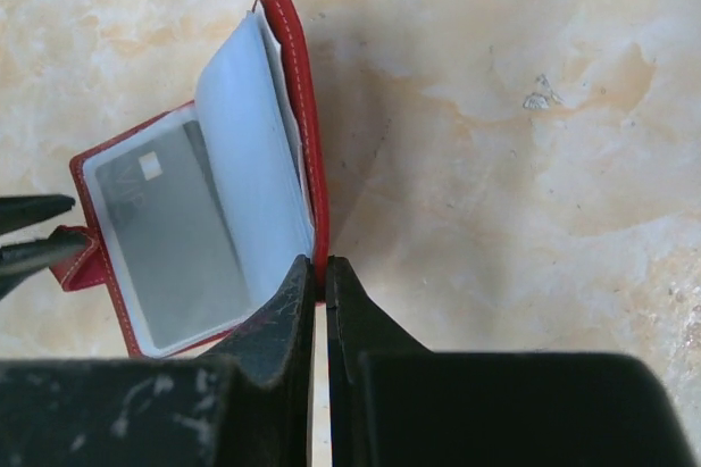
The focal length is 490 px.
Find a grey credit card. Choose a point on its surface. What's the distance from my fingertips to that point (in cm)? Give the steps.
Where the fingertips would meet: at (326, 265), depth ≈ 14.9 cm
Grey credit card: at (157, 188), depth ≈ 20.7 cm
Ahead = object depth − fingertip depth = 20.7 − 14.9 = 5.8 cm
Right of the fingertips ≈ -7.3 cm
Down from the fingertips ≈ -2.4 cm
Total distance = √(ahead² + right² + down²) = √(5.8² + (-7.3)² + (-2.4)²) = 9.6 cm
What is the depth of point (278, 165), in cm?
15.4
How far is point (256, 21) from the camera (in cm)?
15.7
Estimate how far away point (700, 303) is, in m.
0.148
